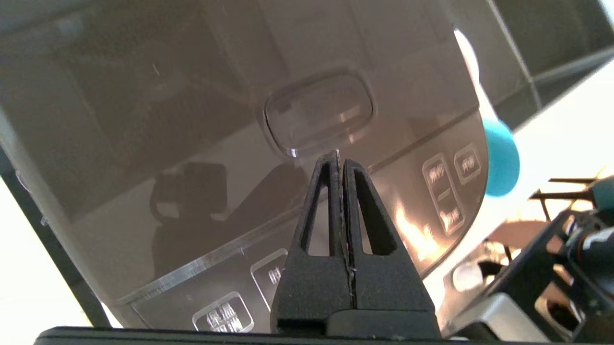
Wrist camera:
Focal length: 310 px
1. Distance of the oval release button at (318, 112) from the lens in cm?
Approximately 17.6 cm.
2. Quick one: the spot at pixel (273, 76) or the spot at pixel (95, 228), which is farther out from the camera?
That would be the spot at pixel (273, 76).
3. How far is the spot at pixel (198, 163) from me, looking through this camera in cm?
14.5 cm from the camera.
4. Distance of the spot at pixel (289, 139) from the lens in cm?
About 16.1 cm.
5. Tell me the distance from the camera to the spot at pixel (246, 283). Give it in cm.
The camera is 14.3 cm from the spot at pixel (246, 283).
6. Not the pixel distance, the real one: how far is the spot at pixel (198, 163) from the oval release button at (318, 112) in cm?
approx 7.1 cm
